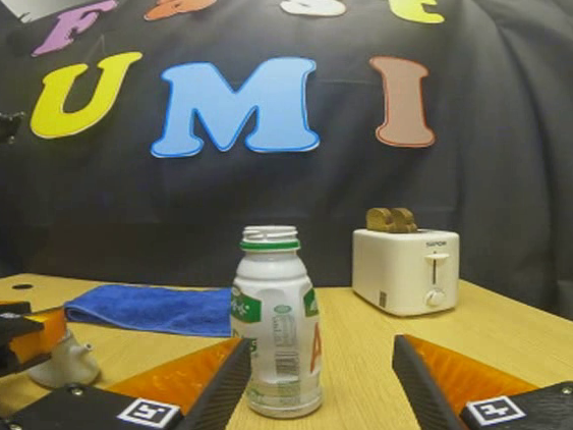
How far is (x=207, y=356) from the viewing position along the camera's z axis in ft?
0.388

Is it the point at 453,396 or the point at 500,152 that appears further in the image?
the point at 500,152

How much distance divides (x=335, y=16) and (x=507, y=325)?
84.6cm

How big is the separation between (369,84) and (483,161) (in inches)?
13.08

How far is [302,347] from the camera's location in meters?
0.197

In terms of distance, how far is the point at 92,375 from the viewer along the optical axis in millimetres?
207

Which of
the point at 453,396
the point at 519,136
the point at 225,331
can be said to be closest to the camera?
the point at 453,396

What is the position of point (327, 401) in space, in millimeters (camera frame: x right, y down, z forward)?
(34, 186, 223)

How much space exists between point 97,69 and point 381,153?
787 millimetres

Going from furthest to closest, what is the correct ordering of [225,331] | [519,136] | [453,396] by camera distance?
[519,136] → [225,331] → [453,396]

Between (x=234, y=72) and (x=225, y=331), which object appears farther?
(x=234, y=72)

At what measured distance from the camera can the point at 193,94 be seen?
609 mm

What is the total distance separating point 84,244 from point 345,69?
0.767 m

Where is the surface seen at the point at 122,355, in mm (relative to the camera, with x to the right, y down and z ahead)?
(-197, 180, 285)

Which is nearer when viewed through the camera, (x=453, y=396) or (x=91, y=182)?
(x=453, y=396)

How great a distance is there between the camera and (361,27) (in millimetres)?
617

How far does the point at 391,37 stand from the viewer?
620 mm

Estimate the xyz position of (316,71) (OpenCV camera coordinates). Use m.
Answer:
(0.061, -0.367, 0.617)

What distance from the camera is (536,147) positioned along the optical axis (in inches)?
21.95

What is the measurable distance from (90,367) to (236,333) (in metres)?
0.171

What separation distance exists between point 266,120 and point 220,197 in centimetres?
20.3

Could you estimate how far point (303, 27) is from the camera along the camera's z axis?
0.613 meters

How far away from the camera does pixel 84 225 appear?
0.621 metres
